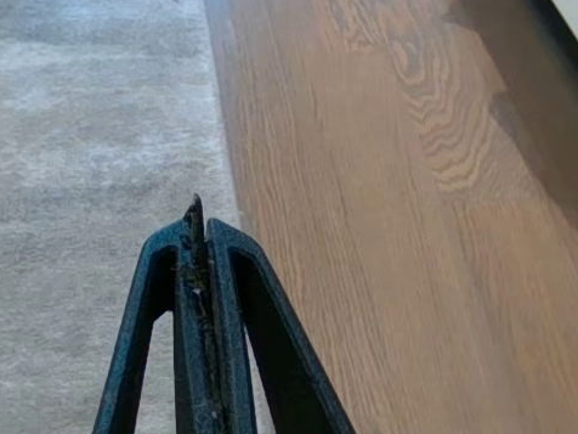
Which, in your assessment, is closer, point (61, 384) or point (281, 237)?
point (61, 384)

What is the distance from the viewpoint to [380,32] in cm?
133.2

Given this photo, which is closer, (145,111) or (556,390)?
(556,390)

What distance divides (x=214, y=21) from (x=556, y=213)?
23.34 inches

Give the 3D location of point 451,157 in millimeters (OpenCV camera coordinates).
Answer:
(211, -77, 1148)

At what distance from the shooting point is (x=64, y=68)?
3.856ft

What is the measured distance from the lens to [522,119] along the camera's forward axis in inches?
48.15

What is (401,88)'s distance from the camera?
4.071 ft

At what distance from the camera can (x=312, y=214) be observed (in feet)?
3.414

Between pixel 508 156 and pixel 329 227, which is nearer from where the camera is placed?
pixel 329 227

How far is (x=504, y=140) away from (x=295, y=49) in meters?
0.338

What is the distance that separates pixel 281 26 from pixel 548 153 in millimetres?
447

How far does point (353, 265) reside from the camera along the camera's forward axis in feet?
3.256

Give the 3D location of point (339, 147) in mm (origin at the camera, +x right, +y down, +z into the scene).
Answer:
(62, -92, 1133)

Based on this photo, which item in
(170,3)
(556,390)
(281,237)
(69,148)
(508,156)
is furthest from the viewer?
(170,3)

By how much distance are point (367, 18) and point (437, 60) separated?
5.54 inches

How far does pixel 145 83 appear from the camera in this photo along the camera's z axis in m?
1.175

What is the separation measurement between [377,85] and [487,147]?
18.6cm

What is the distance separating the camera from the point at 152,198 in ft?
3.341

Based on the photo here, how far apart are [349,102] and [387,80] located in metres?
0.081

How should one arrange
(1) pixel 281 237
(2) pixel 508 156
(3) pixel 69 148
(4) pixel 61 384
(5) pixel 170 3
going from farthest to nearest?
1. (5) pixel 170 3
2. (2) pixel 508 156
3. (3) pixel 69 148
4. (1) pixel 281 237
5. (4) pixel 61 384

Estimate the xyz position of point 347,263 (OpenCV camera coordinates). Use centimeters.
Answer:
(6.6, 5.9, 99.4)

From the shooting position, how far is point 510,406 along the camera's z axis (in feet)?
2.914
